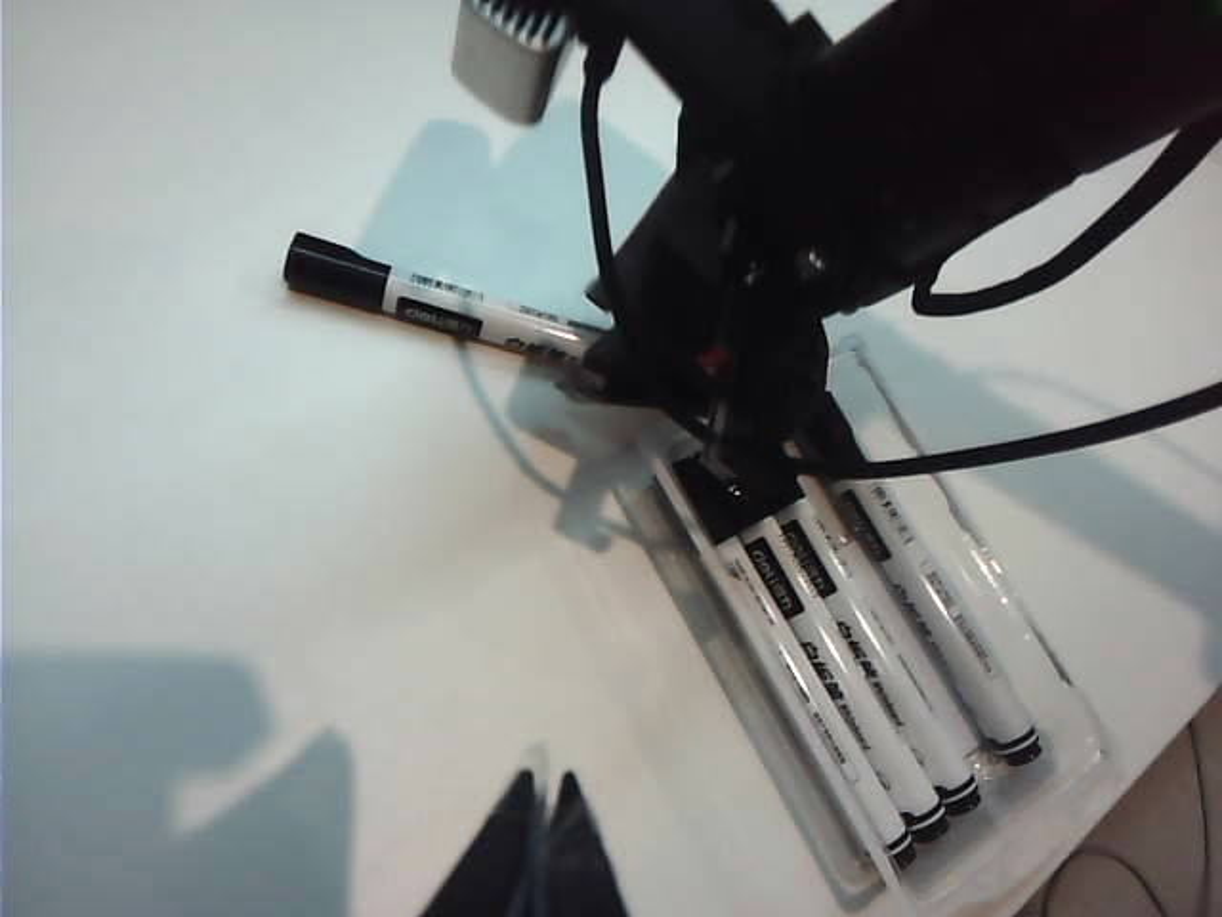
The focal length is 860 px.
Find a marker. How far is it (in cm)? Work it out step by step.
Location: (325, 268)
Endpoints: (433, 329), (447, 284)
Size in pixels = sqrt((447 - 433)^2 + (329 - 284)^2) = 47 px
Real size ≈ 1.6 cm
Distance = focal length * real size / size in pixels = 860 * 1.6 / 47 = 29.3 cm
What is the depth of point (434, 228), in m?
0.31
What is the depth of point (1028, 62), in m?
0.16
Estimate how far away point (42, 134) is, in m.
0.27
